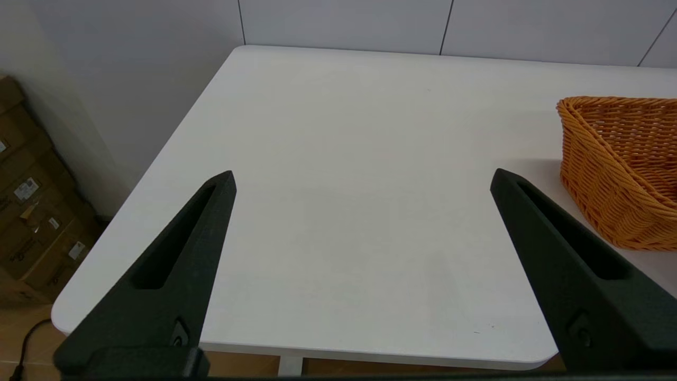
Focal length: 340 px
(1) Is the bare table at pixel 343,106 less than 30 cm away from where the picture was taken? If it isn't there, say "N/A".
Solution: nope
